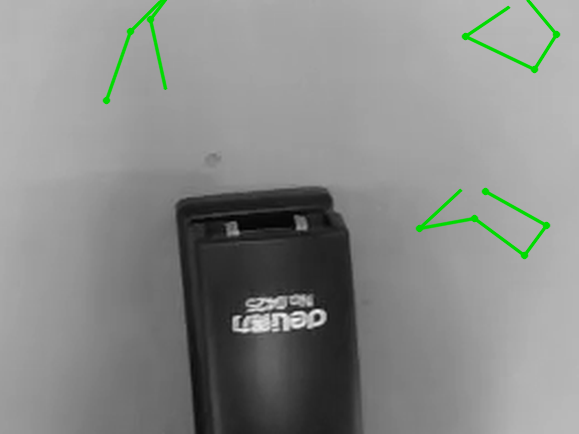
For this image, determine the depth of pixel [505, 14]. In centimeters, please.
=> 15.8
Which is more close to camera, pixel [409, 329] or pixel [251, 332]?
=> pixel [251, 332]
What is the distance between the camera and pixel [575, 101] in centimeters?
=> 16.3
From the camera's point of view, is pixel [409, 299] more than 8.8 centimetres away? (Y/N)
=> Y
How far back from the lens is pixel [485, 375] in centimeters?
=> 17.5
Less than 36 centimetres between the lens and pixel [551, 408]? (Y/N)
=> Y
